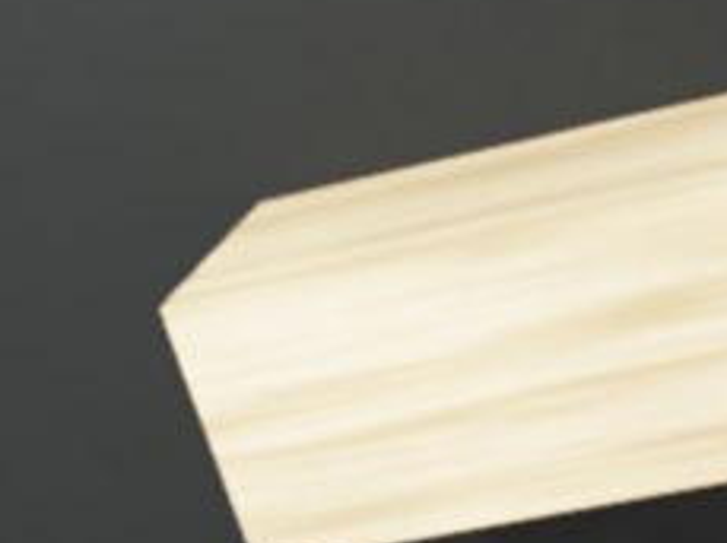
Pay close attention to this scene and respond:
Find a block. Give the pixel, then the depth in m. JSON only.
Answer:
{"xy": [541, 328], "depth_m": 0.173}

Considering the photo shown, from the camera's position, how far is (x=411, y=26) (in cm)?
22.2

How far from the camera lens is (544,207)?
17.6 cm

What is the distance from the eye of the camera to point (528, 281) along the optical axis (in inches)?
6.74

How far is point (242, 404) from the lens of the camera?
0.185 meters

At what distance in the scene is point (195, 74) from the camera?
0.232m

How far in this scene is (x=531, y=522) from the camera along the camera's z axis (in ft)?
0.822
